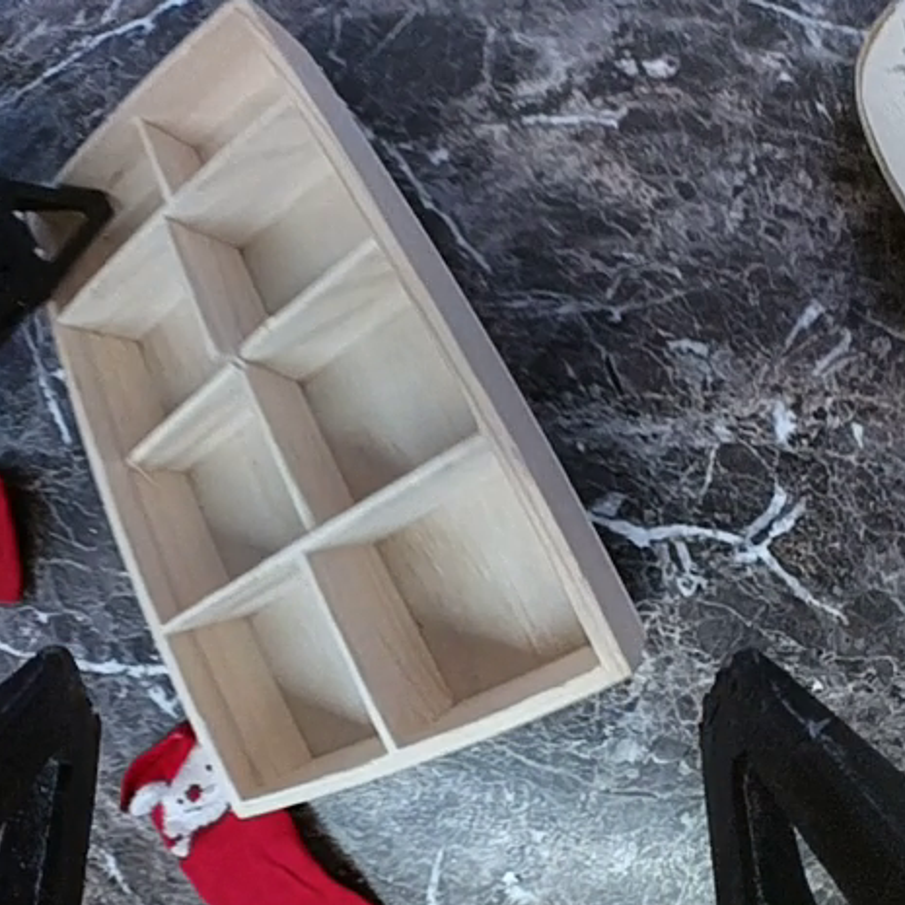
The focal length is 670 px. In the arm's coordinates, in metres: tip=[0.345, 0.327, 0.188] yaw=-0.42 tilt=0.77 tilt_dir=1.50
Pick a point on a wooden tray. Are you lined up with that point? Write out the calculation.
Wooden tray: pixel (374, 575)
Going straight down, the gripper lands at: (546, 600)
Offset right in the picture ≈ -0.062 m
Offset up in the picture ≈ 0.009 m
Picture right, in the arm's axes = (cos(yaw), sin(yaw)) = (cos(-0.42), sin(-0.42)) = (0.913, -0.408)
Picture up, in the arm's axes = (-sin(yaw), cos(yaw)) = (0.408, 0.913)
Move = offset right * picture right + offset up * picture up = -0.062 * (0.913, -0.408) + 0.009 * (0.408, 0.913) = (-0.053, 0.034) m
Target = tip + move = (0.345, 0.327) + (-0.053, 0.034) = (0.292, 0.361) m
Length of the move = sqrt((-0.053)^2 + 0.034^2) = 0.063 m
Lined up (within 0.02 m)? 0.063 >= 0.02, so no
